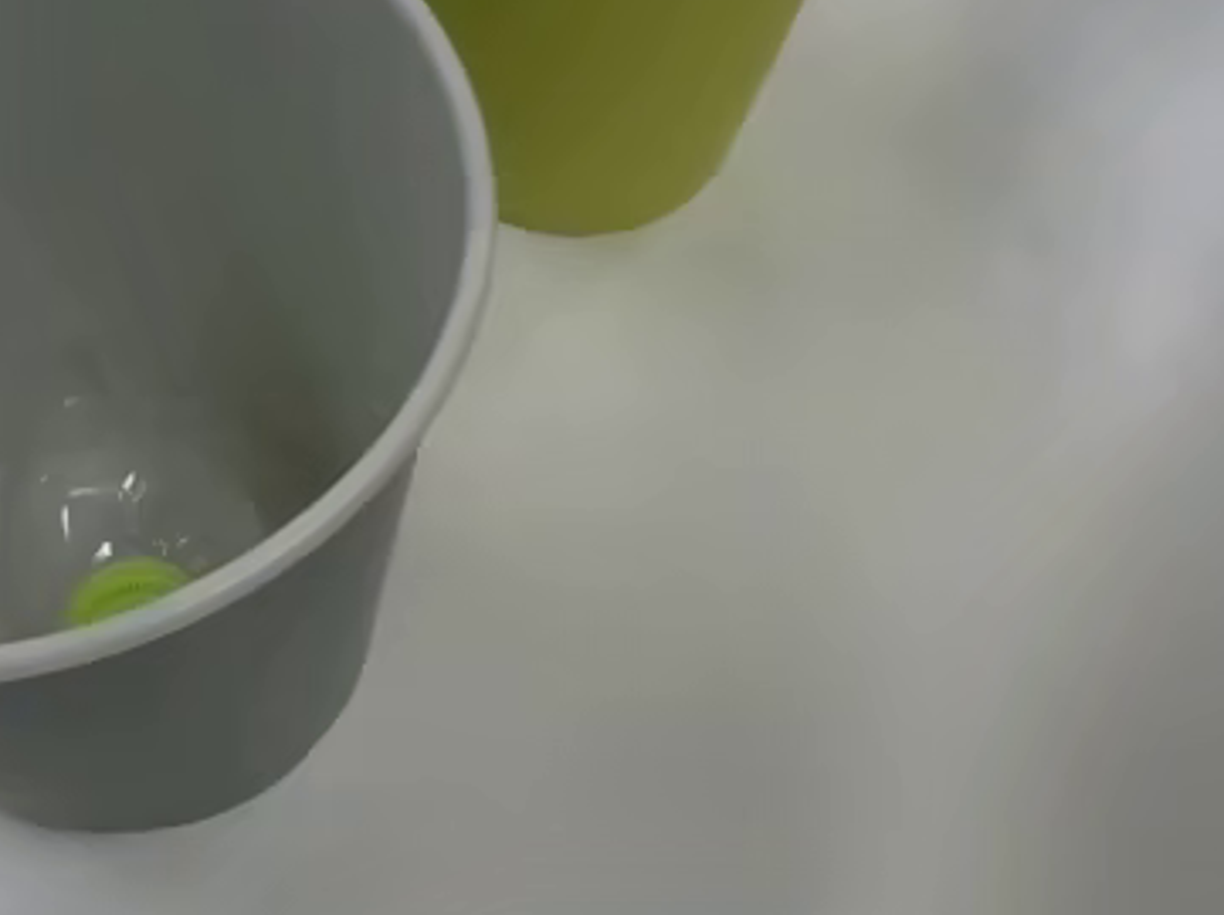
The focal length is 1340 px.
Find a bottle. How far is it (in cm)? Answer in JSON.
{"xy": [93, 510], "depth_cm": 45.8}
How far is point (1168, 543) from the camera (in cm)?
56.3
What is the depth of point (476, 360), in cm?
52.8
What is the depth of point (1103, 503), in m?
0.564
